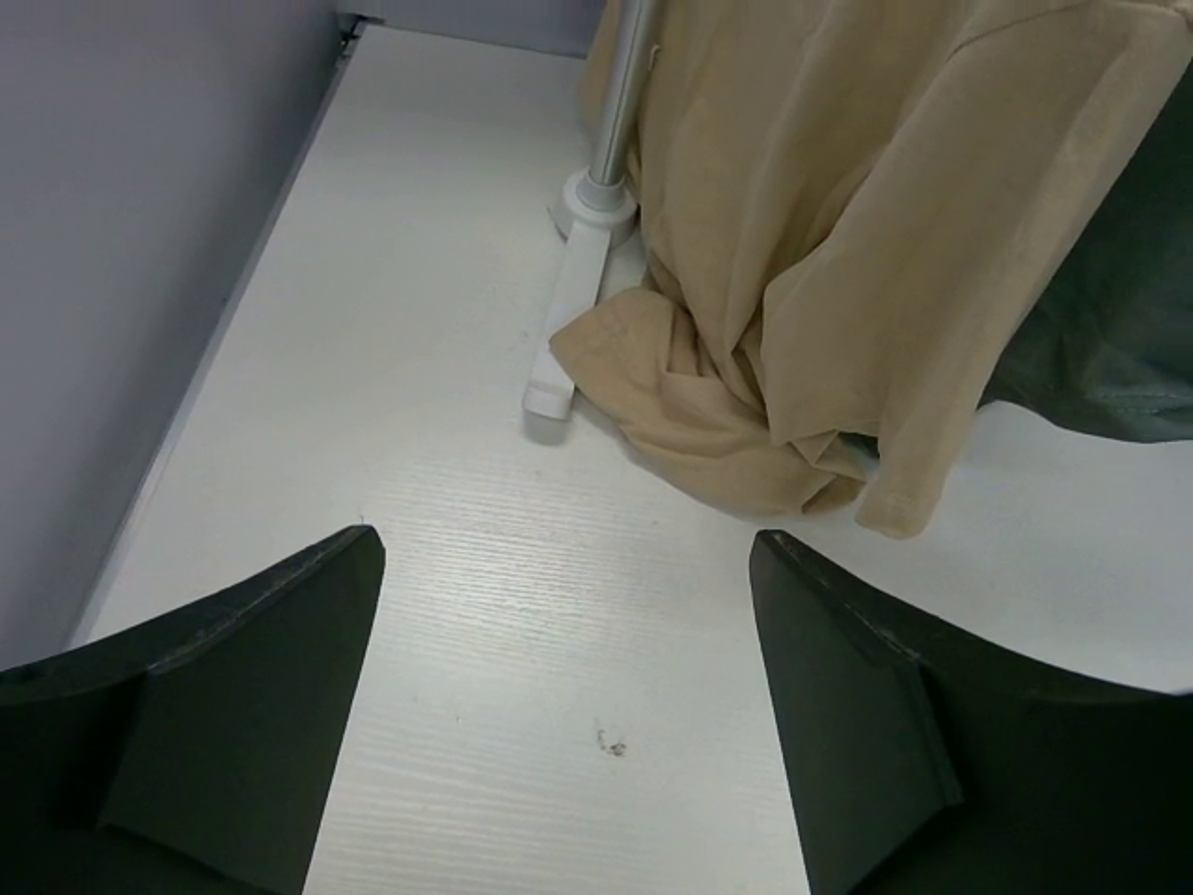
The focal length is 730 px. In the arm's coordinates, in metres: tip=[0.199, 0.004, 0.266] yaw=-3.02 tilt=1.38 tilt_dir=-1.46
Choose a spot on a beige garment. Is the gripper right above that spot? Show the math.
Beige garment: pixel (871, 176)
Where the gripper would land: (536, 729)
Error right in the picture ≈ 0.106 m
Error up in the picture ≈ 0.154 m
Picture right, in the arm's axes = (cos(yaw), sin(yaw)) = (cos(-3.02), sin(-3.02)) = (-0.993, -0.121)
Picture up, in the arm's axes = (-sin(yaw), cos(yaw)) = (0.121, -0.993)
Move = error right × picture right + error up × picture up = 0.106 × (-0.993, -0.121) + 0.154 × (0.121, -0.993) = (-0.087, -0.166) m
Goal = tip + move = (0.199, 0.004) + (-0.087, -0.166) = (0.112, -0.162) m
Distance to move = √((-0.087)² + (-0.166)²) = 0.187 m
Lined up (within 0.02 m)? 0.187 ≥ 0.02, so no
